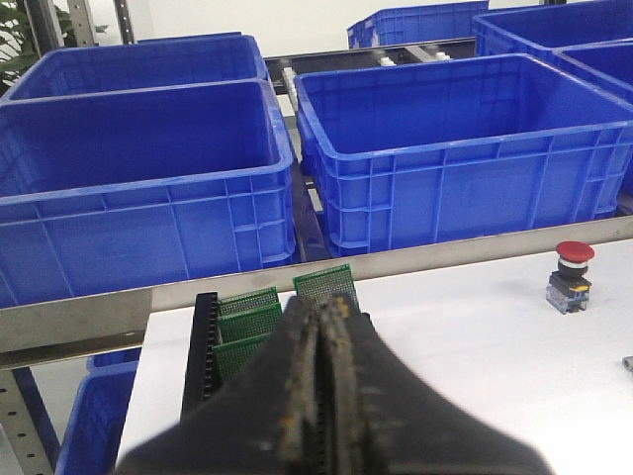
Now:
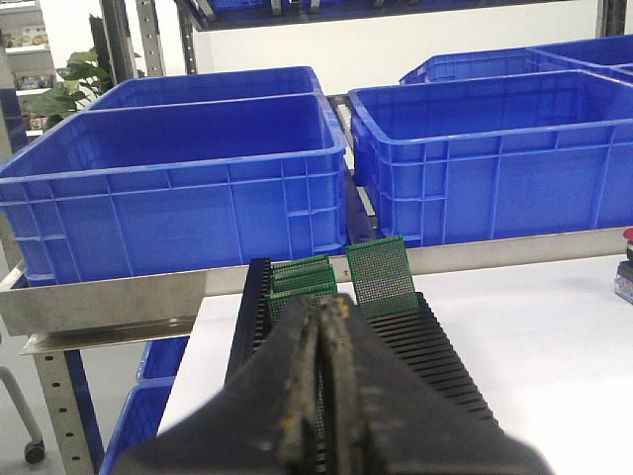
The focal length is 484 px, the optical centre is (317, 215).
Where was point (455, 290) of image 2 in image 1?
[400, 299]
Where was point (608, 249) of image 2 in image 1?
[543, 246]
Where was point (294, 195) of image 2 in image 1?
[240, 211]
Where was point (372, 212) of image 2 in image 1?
[320, 207]
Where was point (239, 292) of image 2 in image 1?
[189, 306]
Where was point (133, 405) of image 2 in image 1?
[85, 395]
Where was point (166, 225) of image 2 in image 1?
[105, 245]
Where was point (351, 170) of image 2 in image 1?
[298, 159]
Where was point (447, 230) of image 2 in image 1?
[393, 235]
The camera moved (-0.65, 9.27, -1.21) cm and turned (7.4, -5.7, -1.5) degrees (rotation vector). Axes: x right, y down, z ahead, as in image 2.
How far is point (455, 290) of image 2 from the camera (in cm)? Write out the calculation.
Match in image 1: (400, 299)
Lens distortion: small
Without the rotation = (400, 299) rotated by (-7.4, 5.7, 1.5) degrees = (451, 371)
Shift in y = 371 - 290 = 81 px
Pixels from centre = 371 - 215 = 156 px
Depth = (focal length * move down - pixels from centre * move ahead) / shift = (484 * 9.27 - 156 * (-1.21)) / 81 = (4486.68 - (-188.76)) / 81 = 4675.44 / 81 = 57.7 cm
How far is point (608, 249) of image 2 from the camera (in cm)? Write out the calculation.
Match in image 1: (543, 246)
Lens distortion: small
Without the rotation = (543, 246) rotated by (-7.4, 5.7, 1.5) degrees = (608, 320)
Shift in y = 320 - 249 = 71 px
Pixels from centre = 320 - 215 = 105 px
Depth = (focal length * move down - pixels from centre * move ahead) / shift = (484 * 9.27 - 105 * (-1.21)) / 71 = (4486.68 - (-127.05)) / 71 = 4613.73 / 71 = 65.0 cm
